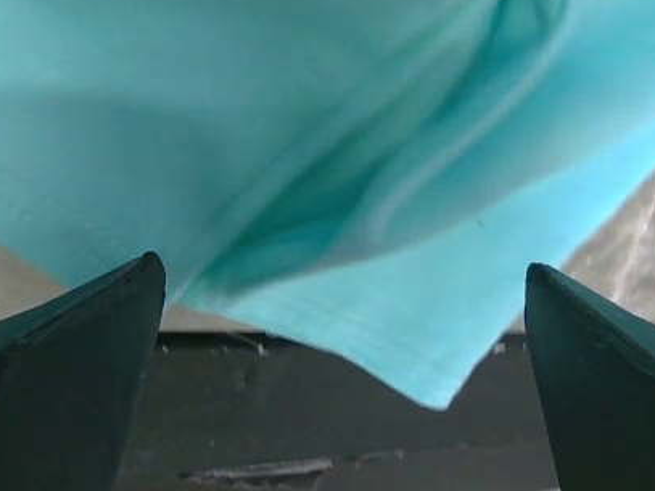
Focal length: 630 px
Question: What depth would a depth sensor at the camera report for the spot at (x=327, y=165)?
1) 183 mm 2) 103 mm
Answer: 1) 183 mm

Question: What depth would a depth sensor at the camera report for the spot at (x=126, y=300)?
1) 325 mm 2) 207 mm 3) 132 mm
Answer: 3) 132 mm

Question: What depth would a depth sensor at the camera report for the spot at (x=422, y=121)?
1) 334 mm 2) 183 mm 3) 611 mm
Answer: 2) 183 mm

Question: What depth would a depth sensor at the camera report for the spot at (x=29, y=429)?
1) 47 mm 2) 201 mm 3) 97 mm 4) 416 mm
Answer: 3) 97 mm

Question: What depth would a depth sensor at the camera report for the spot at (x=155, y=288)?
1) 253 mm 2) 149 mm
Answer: 2) 149 mm

